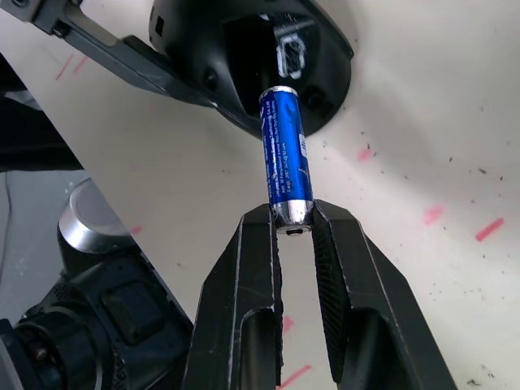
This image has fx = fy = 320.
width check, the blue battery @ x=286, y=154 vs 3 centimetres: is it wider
no

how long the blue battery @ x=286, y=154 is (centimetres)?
4.7

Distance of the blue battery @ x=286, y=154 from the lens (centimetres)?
9.7

